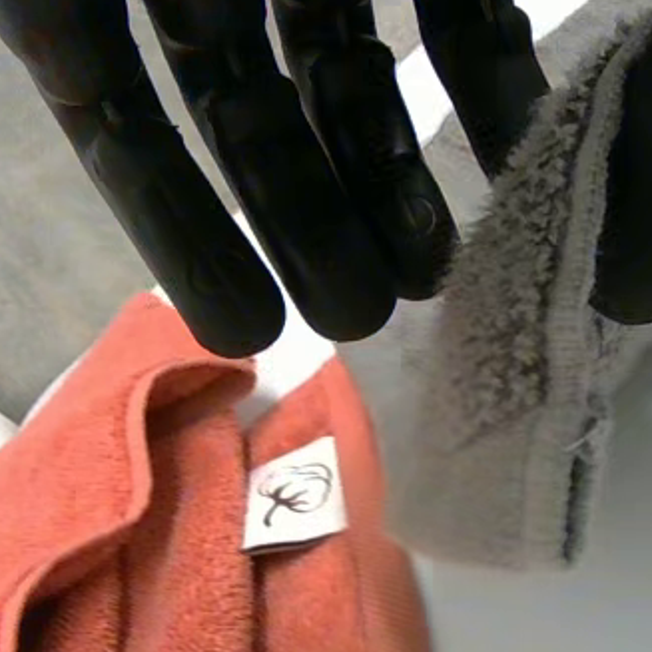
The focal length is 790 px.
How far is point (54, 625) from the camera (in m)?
0.23
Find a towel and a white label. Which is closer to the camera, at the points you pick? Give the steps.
Towel: pixel (66, 645), depth ≈ 22.7 cm
White label: pixel (294, 491), depth ≈ 26.3 cm
Comparison: 22.7 < 26.3
Closer: towel
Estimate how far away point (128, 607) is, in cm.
25.3
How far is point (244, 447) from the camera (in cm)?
30.8
